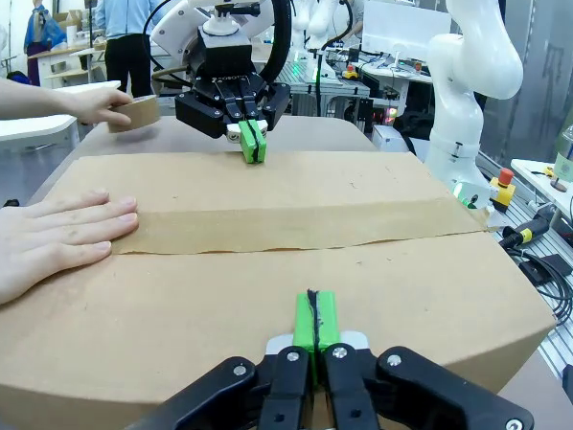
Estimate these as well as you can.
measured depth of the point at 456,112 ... 0.620 meters
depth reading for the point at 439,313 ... 0.179 meters
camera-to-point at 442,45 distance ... 0.635 meters
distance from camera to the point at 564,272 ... 0.554 meters
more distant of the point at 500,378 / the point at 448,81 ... the point at 448,81
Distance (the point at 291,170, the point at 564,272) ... 0.638 meters
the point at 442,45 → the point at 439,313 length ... 0.668 meters
